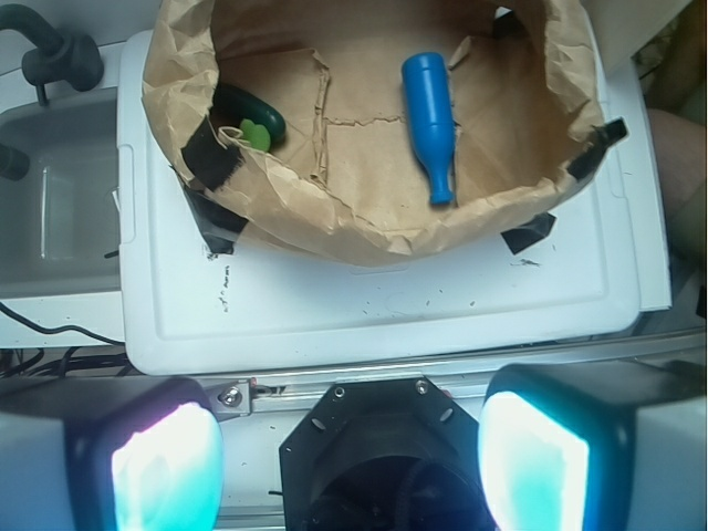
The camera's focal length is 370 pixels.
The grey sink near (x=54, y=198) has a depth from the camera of 37.9 cm.
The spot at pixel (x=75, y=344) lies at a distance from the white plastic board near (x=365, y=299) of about 25.4 cm.
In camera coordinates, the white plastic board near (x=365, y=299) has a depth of 28.4 cm.
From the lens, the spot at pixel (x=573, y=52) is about 18.5 cm away.
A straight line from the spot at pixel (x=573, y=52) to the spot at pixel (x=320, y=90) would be 18.0 cm long.
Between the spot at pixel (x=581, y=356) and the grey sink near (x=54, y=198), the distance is 53.5 cm.
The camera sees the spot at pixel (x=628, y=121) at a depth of 29.0 cm.
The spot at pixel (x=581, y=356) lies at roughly 28.1 cm from the camera.
